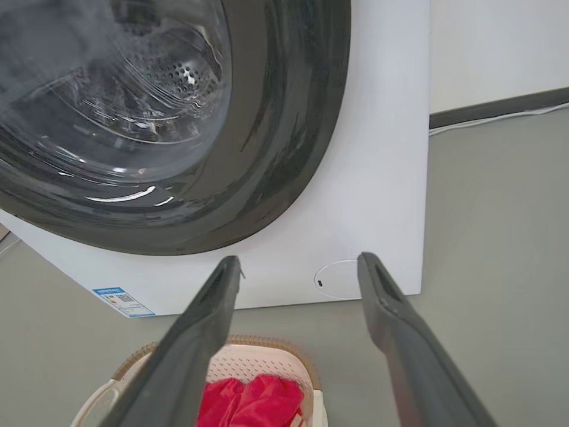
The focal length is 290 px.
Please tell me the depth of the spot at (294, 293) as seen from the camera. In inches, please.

Roughly 17.7 inches.

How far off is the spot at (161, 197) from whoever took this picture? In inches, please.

Roughly 12.2 inches.

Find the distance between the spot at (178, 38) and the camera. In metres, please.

Roughly 0.244 metres.

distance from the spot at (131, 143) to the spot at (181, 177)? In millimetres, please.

Roughly 76 millimetres.

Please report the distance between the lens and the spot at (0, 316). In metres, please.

Roughly 0.728 metres.

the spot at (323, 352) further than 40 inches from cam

No.

